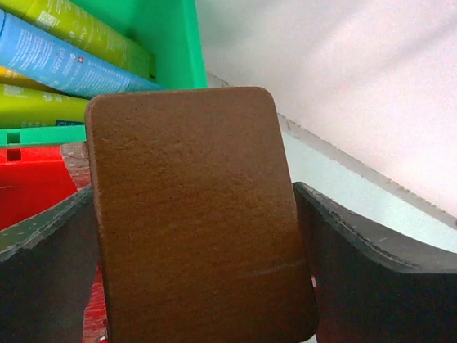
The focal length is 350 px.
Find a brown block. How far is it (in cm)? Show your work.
Position in the image: (208, 279)
Endpoints: (99, 230), (295, 207)
Size in the image = √((295 - 99)² + (230 - 207)²) = 197 px
Actual size ≈ 5.6 cm
Distance from the camera = focal length × actual size / size in the image = 350 × 5.6 / 197 = 9.9 cm
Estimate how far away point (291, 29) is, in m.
0.279
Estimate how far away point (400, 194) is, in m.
0.416
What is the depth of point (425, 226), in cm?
41.0
